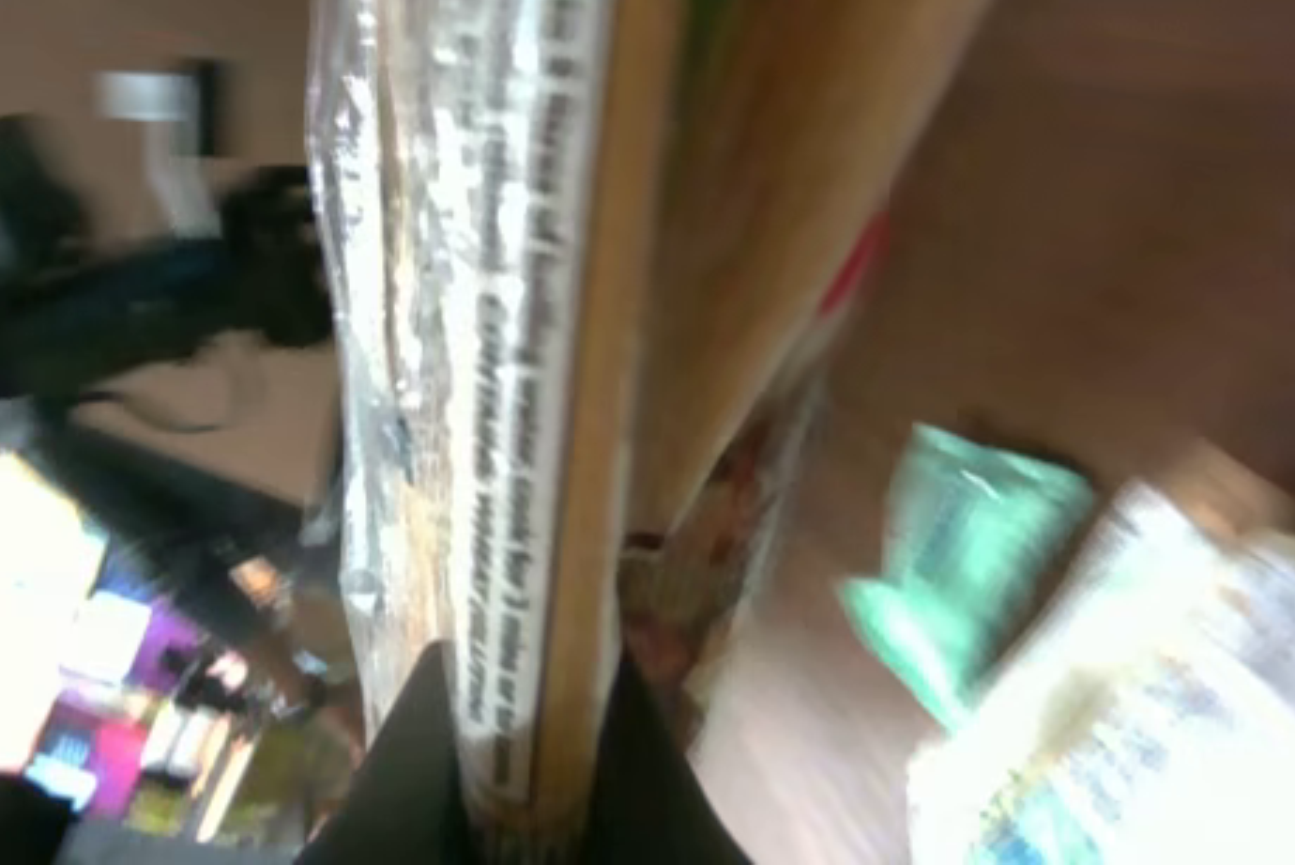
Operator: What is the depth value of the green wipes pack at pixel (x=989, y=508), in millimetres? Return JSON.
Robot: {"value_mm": 445}
